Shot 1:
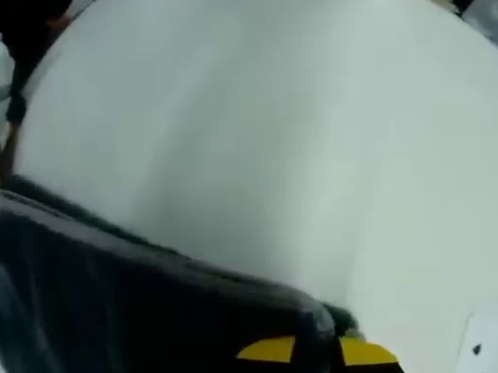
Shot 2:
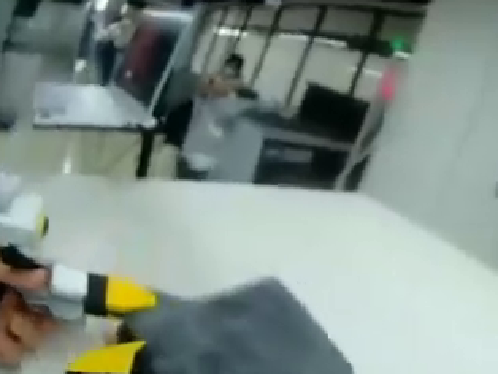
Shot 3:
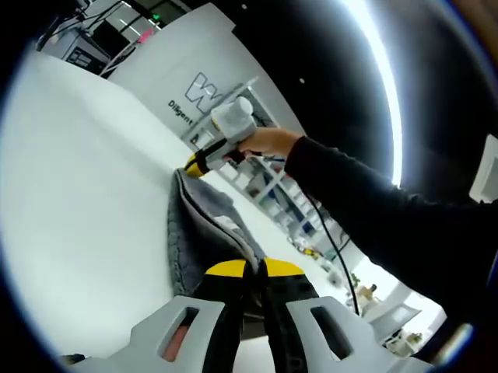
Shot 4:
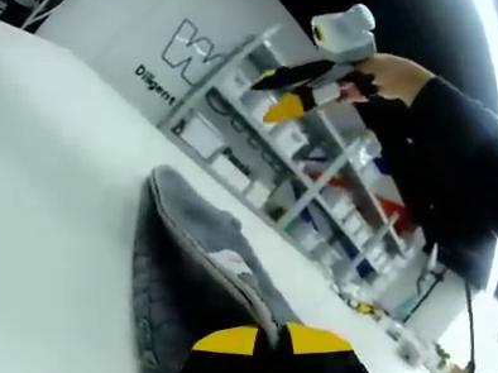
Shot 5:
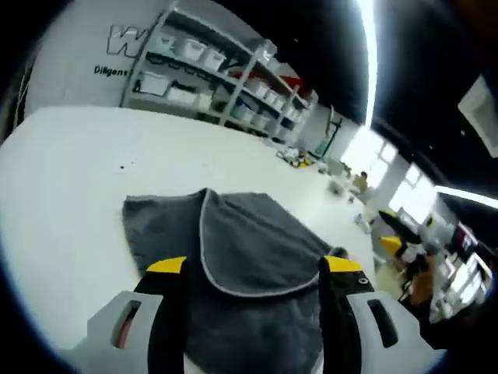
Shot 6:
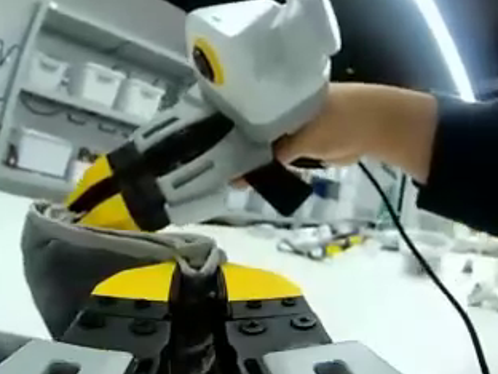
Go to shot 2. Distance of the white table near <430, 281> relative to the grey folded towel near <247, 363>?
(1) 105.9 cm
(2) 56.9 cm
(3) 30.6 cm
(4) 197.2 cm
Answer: 2
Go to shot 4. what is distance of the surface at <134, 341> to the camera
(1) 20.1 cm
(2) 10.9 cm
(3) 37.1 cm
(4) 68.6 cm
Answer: 2
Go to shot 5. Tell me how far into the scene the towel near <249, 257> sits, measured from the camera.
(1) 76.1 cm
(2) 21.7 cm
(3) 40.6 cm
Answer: 2
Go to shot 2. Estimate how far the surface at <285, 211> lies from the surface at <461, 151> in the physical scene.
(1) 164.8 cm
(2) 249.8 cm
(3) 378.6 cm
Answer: 2
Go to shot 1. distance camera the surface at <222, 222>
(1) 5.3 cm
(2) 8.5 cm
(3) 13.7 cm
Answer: 3
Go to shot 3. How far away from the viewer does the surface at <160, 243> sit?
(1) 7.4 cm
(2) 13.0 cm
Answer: 2
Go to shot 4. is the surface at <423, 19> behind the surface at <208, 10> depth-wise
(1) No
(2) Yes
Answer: 1
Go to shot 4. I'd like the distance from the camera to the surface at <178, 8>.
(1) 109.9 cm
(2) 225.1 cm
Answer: 2
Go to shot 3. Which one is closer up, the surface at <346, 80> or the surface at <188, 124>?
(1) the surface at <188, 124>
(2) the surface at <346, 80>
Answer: 2
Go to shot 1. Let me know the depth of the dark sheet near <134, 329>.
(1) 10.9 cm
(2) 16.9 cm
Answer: 1
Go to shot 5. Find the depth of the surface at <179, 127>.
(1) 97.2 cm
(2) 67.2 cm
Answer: 2
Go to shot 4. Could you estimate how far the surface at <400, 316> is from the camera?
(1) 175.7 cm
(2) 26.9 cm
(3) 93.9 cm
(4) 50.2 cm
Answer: 1
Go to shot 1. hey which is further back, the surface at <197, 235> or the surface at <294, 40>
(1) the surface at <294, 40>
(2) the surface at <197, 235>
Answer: 1
